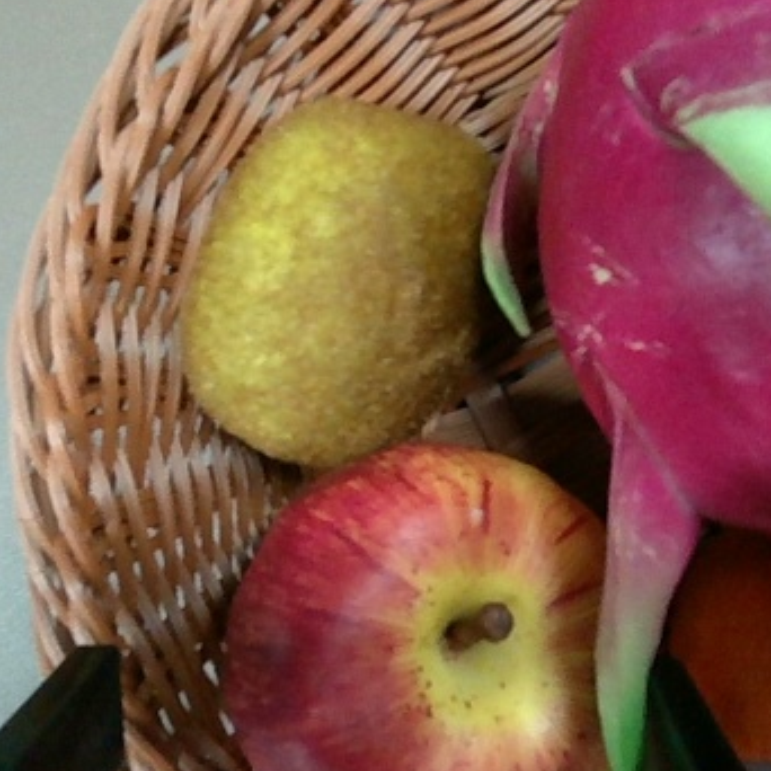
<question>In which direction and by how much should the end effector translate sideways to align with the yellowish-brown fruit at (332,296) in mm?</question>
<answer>7mm to the left</answer>
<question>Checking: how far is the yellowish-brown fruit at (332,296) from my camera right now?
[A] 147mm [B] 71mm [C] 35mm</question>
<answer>[A]</answer>
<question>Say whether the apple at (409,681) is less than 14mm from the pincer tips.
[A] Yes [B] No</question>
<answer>[B]</answer>
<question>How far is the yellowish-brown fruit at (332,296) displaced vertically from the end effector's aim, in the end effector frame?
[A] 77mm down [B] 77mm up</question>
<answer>[B]</answer>
